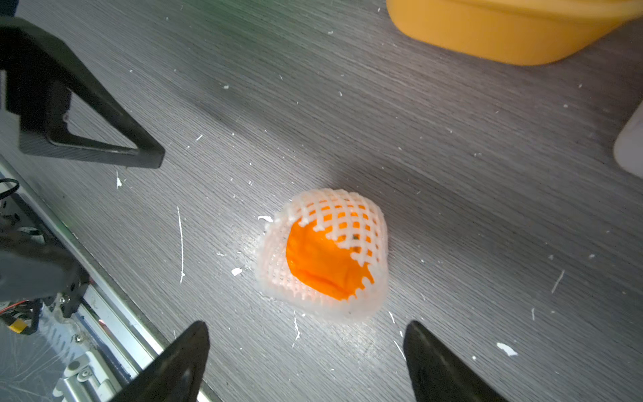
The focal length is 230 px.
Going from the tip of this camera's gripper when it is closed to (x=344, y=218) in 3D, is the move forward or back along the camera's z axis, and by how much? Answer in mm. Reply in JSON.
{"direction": "forward", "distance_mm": 47}

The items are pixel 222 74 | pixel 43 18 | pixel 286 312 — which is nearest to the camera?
pixel 286 312

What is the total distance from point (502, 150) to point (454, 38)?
0.080 metres

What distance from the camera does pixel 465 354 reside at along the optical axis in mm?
169

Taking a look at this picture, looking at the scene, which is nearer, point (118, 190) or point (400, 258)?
point (400, 258)

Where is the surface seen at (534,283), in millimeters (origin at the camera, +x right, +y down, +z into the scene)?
(157, 53, 157)

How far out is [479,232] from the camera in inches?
6.56

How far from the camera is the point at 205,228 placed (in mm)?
240

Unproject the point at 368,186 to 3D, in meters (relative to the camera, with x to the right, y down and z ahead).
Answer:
(0.050, -0.013, 0.191)

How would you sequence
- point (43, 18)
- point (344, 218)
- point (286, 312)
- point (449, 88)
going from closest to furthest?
point (344, 218)
point (449, 88)
point (286, 312)
point (43, 18)

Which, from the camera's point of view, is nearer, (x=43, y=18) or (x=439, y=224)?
(x=439, y=224)

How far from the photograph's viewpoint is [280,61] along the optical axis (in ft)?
0.705

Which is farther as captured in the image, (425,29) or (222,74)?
(222,74)

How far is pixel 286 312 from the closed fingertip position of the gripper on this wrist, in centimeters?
12.8

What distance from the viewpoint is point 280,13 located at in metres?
0.215

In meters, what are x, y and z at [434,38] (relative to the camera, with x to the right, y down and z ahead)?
(0.088, -0.109, 0.159)

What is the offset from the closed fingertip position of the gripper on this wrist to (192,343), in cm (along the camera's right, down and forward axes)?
(-4.3, -0.3, -1.4)

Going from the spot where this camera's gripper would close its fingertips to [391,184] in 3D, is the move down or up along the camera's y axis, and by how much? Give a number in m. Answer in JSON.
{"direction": "up", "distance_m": 0.065}

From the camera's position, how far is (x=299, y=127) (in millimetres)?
209

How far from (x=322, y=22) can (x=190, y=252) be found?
25.1cm

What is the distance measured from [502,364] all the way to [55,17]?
631mm

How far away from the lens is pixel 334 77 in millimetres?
199

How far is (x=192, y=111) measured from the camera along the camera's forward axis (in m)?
0.246

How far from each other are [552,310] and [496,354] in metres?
0.046

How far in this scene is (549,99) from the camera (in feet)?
0.508

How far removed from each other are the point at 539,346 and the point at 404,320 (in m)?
0.087

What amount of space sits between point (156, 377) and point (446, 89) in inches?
8.86
